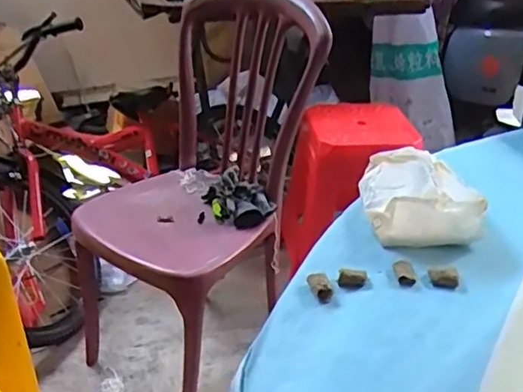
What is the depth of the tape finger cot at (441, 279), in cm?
50.6
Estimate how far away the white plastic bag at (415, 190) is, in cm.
59.3
